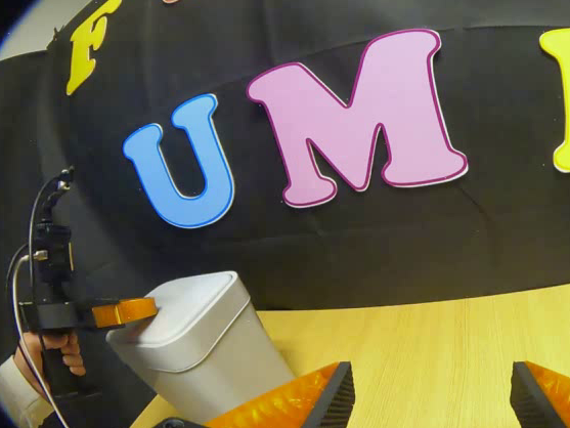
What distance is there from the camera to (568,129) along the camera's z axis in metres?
0.355

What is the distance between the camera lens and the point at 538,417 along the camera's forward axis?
2.61 inches

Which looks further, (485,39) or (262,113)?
(262,113)

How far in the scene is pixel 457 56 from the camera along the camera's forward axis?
40.3cm

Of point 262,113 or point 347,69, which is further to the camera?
point 262,113

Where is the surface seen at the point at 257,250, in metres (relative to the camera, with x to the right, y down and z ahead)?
(-0.066, 0.092, 0.759)

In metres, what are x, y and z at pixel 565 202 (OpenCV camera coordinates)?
(0.461, -0.034, 0.402)

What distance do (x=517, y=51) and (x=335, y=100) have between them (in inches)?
12.25

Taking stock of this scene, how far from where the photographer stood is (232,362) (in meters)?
0.402

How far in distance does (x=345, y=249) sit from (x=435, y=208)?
0.686 ft

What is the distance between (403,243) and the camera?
585 millimetres

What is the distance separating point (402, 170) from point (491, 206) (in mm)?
171

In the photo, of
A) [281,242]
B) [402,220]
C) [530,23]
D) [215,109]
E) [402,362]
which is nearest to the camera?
[530,23]

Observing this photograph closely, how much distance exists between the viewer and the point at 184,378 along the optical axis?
367mm

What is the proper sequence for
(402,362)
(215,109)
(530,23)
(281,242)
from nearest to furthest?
(530,23) < (402,362) < (215,109) < (281,242)

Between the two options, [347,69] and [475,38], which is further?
[347,69]

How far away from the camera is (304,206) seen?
644mm

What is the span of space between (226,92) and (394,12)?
355mm

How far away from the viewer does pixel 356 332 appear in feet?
2.079

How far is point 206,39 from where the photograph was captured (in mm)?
609

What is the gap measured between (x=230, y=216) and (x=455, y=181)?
0.485 meters

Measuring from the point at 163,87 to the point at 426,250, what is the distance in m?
0.728

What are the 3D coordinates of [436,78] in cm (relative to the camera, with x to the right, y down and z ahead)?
(21.3, -24.7, 43.3)
